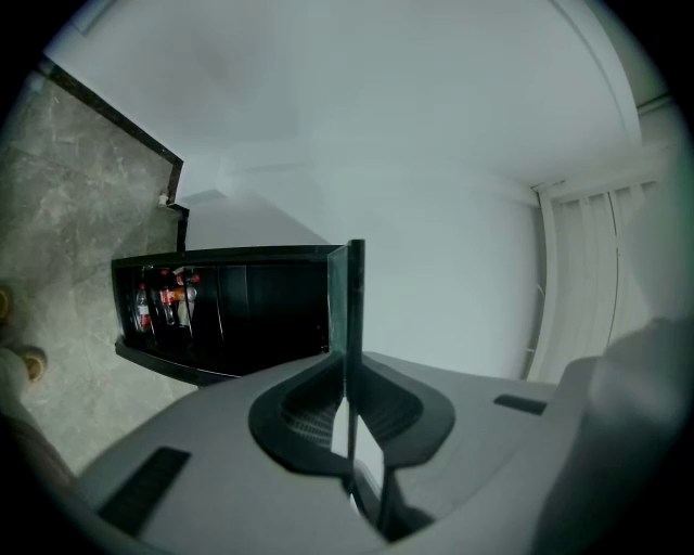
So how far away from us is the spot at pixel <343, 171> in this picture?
743 mm
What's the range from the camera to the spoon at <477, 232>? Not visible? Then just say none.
none
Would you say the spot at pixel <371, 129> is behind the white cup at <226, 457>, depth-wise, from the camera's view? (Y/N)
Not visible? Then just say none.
none
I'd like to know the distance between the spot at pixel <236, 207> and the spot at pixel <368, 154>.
737 mm
